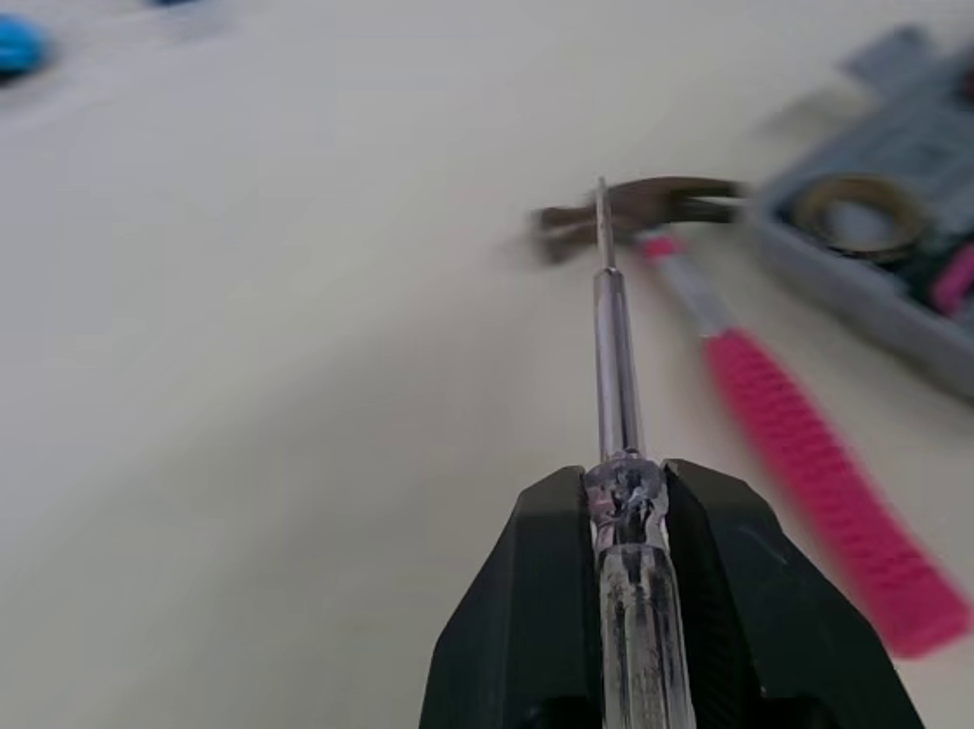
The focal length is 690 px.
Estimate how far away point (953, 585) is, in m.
0.15
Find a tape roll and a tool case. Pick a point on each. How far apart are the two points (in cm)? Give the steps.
Tape roll: at (866, 190), depth ≈ 21.7 cm
Tool case: at (960, 152), depth ≈ 22.7 cm
Gap in the image plane ≈ 4.1 cm
Depth gap = 22.7 − 21.7 = 1.0 cm
Total distance = √(gap in the image plane² + depth gap²) = √(4.1² + 1.0²) = 4.2 cm
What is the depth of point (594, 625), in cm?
6.6
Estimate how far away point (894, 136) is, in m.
0.23
